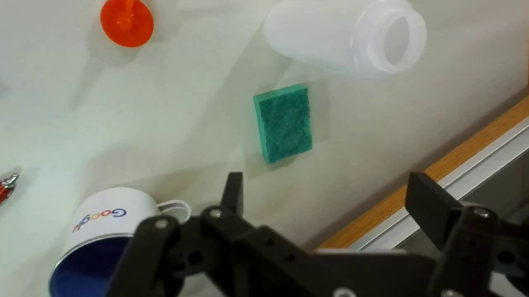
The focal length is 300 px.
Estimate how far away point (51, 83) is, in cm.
26.3
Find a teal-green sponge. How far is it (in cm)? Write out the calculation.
Position in the image: (282, 104)
Edge pixels: (279, 89), (290, 156)
Size in the image = sqrt((290 - 279)^2 + (156 - 89)^2) = 68 px
True size: about 8.3 cm
Distance = focal length * true size / size in the image = 300 * 8.3 / 68 = 36.6 cm
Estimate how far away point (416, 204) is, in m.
0.15
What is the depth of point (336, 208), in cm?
47.0
